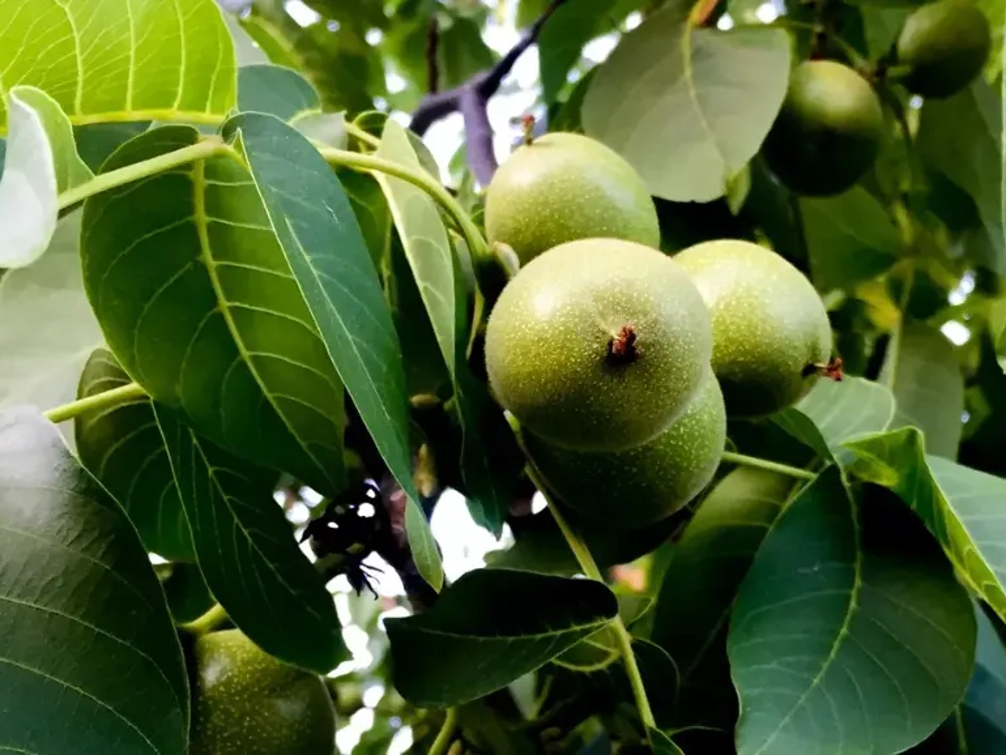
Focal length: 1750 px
Check whether the width of the dark leaf at <213, 308> is under 20 mm. True or false?
false
Check whether the width of the green walnut at <599, 344> is under 80 mm. True or false?
true
Ignore everything else; how wide is the leaf stalk at <421, 184>? Use millimeters. Leave out the unit.
3
Need depth of the leaf stalk at <421, 184> from the camera. Use millimeters. Leave out the unit.
366
